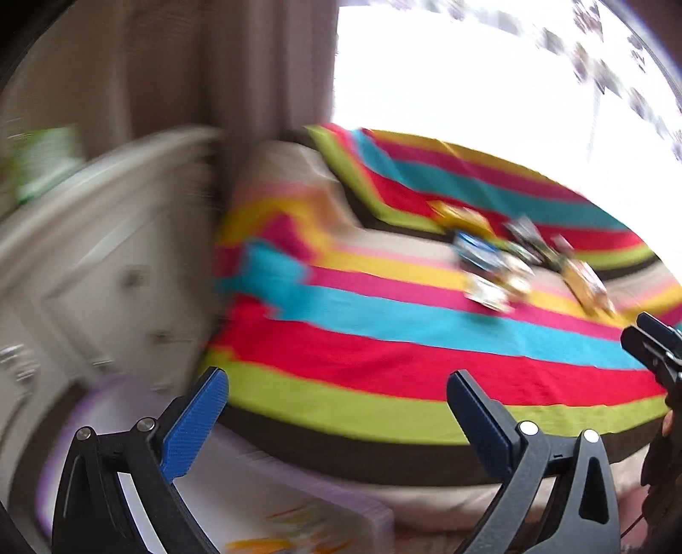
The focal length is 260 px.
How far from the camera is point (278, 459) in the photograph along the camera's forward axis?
18.2 cm

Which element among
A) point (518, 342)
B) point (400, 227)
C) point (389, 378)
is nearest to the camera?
point (389, 378)

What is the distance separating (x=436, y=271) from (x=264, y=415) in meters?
0.307

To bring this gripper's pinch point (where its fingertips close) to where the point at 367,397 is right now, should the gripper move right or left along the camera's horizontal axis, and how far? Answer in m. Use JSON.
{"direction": "right", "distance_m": 0.029}

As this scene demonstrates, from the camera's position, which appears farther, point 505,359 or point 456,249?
point 456,249

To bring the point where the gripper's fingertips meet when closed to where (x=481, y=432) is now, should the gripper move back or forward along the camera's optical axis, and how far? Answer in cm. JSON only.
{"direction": "back", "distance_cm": 5.9}

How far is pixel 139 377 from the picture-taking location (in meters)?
0.278

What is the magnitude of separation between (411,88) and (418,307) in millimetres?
473

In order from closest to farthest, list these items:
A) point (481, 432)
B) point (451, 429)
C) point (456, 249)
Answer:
point (481, 432), point (451, 429), point (456, 249)

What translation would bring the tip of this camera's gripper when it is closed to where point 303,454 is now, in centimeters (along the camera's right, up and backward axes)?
(-2.8, -10.0, -5.7)

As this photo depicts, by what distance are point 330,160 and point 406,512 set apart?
1.423ft

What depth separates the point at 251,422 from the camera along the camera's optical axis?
0.204m

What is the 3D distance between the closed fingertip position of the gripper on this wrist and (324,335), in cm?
14.9

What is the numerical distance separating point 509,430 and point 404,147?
57.5 cm

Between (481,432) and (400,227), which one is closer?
(481,432)

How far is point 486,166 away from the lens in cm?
47.1

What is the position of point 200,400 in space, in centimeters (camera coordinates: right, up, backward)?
(-5.0, -3.9, -8.1)

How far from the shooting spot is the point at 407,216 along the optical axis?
1.629ft

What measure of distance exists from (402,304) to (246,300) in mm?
185

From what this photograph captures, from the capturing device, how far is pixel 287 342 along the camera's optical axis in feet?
0.884

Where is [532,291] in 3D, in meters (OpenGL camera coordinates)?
(0.331, 0.001, -0.355)

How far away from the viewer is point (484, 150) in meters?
0.472

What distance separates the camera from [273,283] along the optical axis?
0.271 m

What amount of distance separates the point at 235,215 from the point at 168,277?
14.9 cm

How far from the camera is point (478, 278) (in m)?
0.340

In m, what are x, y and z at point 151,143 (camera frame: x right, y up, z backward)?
(-0.225, 0.181, -0.222)

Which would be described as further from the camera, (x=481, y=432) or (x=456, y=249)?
(x=456, y=249)
